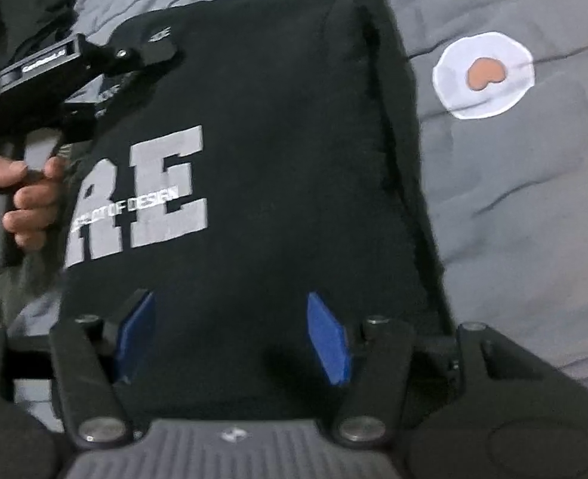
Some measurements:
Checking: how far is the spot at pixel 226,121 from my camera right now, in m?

0.26 metres

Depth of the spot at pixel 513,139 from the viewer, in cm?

22 centimetres

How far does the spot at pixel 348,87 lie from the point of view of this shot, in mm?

239 millimetres

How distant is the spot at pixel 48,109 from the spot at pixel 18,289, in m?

0.16 metres

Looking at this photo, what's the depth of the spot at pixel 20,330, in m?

0.32 metres

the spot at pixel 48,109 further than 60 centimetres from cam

Nope

